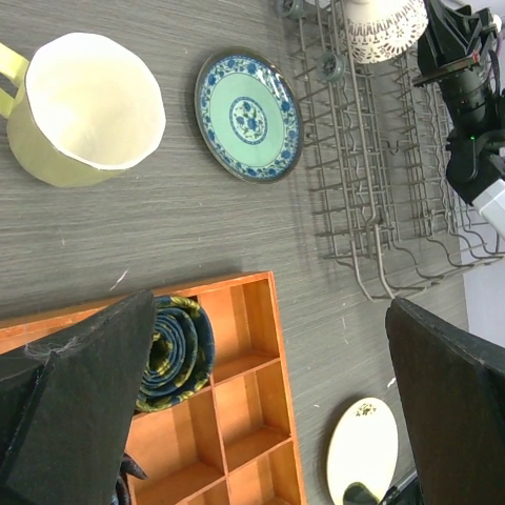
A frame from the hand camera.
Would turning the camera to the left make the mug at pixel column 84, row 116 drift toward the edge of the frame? No.
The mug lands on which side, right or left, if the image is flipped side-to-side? Right.
